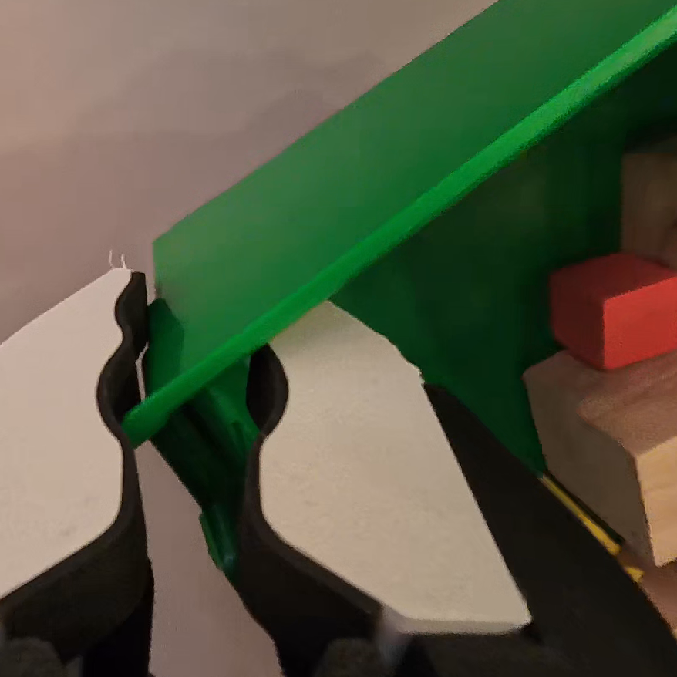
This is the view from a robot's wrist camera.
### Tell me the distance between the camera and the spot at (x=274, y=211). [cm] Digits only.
13.3

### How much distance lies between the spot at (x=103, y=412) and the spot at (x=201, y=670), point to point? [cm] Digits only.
27.6

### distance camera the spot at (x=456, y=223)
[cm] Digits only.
21.0

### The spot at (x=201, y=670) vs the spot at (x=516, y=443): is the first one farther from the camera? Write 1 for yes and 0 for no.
1

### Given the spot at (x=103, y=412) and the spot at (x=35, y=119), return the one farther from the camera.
spot at (x=35, y=119)

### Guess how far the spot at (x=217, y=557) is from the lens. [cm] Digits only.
12.0

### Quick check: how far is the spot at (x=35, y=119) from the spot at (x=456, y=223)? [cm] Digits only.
18.8

